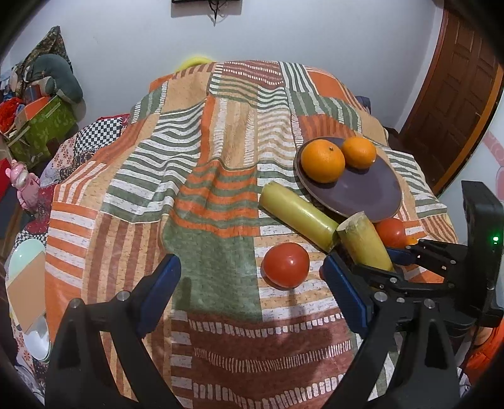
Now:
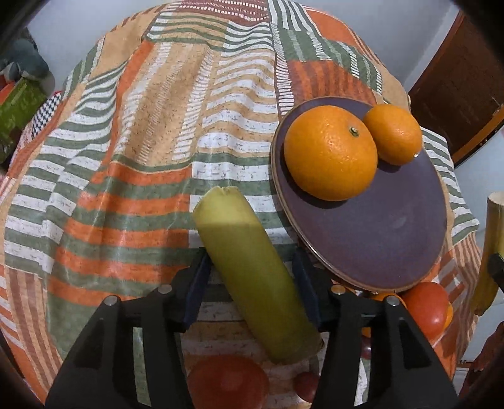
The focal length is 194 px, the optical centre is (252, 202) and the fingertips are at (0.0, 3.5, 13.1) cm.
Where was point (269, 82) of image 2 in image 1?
[289, 130]
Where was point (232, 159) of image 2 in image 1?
[276, 164]
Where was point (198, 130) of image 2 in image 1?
[256, 152]
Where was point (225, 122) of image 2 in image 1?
[271, 147]
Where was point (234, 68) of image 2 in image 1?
[268, 121]
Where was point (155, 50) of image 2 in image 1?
[217, 102]
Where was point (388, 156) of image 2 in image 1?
[355, 162]
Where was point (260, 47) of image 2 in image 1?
[281, 107]
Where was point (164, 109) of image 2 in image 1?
[234, 140]
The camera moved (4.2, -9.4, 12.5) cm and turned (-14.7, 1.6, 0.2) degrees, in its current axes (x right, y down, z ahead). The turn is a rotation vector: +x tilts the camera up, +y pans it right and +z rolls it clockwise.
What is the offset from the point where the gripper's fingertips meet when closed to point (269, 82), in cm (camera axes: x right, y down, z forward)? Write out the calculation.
Match in image 1: (289, 130)
Lens distortion: noticeable, but triangulation still works here
With the camera's turn undone = (289, 130) rotated by (14.7, -1.6, -0.2) degrees = (288, 66)
Shift in x = 288 - 269 = 19 px
Pixels from centre = 288 - 252 = 36 px
Depth = (focal length * move right - pixels from centre * move ahead) / shift = (194 * 4.2 - 36 * 12.5) / 19 = (814.8 - 450) / 19 = 364.8 / 19 = 19.2 cm
Right of the camera: about 1.9 cm
Down from the camera: about -13.9 cm
From the fingertips = (right, down, depth) - fingertips = (1.9, -13.9, 19.2) - (0.0, 3.5, 13.1) = (1.9, -17.4, 6.1) cm
If I closed now, would that point be between the fingertips? no
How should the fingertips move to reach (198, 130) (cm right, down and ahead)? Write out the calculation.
Match in image 1: (256, 152)
Lens distortion: too large to triangulate
Estimated depth: about 14.5 cm
Right of the camera: about -4.4 cm
Down from the camera: about -5.9 cm
From the fingertips = (right, down, depth) - fingertips = (-4.4, -5.9, 14.5) - (0.0, 3.5, 13.1) = (-4.4, -9.4, 1.4) cm
If I closed now, would that point be between the fingertips? no
